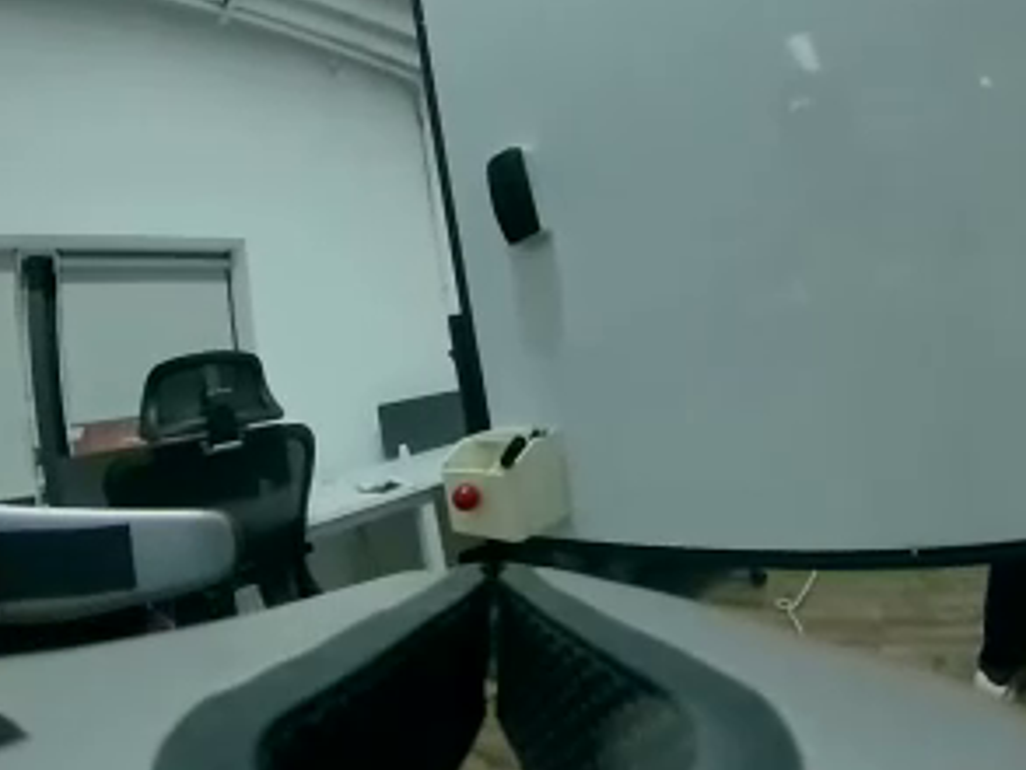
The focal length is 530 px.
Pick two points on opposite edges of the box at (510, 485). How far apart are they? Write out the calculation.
Actual size ≈ 14.7 cm
Edge pixels: (442, 490), (568, 481)
Size in the image = sqrt((568 - 442)^2 + (490 - 481)^2) = 126 px
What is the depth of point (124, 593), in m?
0.12
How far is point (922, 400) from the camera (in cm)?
36.3
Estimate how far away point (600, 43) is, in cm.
55.4
